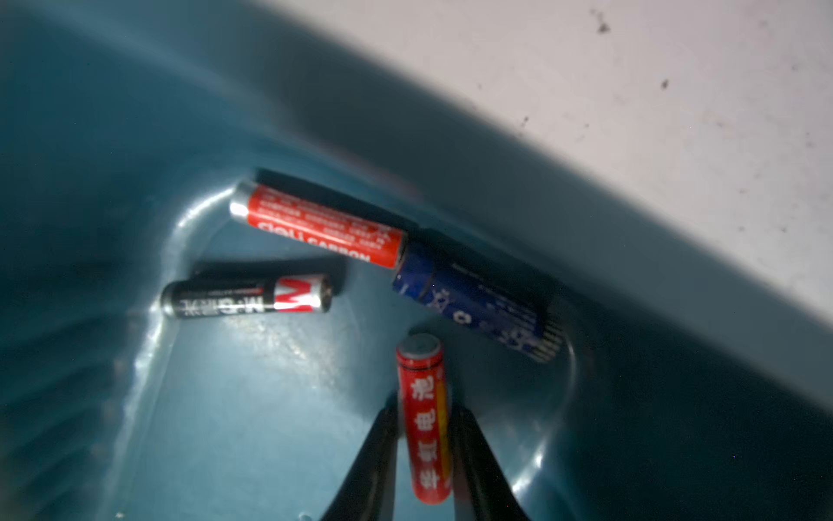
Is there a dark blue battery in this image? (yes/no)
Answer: Yes.
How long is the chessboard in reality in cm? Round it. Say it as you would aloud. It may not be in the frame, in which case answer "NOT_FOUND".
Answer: NOT_FOUND
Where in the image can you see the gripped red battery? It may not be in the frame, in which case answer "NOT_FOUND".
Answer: (424, 424)
